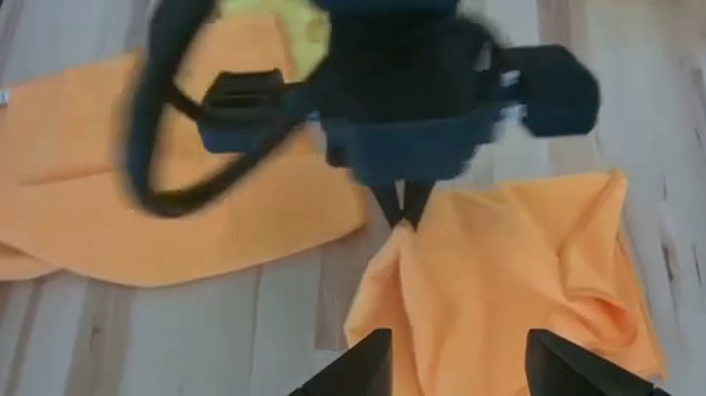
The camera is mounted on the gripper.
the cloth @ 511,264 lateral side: right
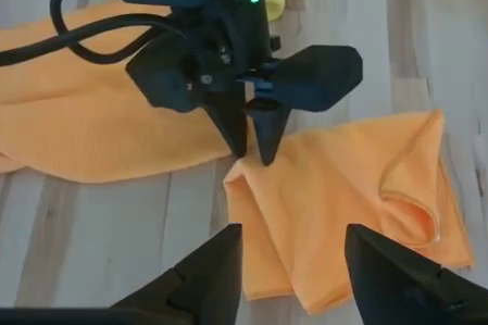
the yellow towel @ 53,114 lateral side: left
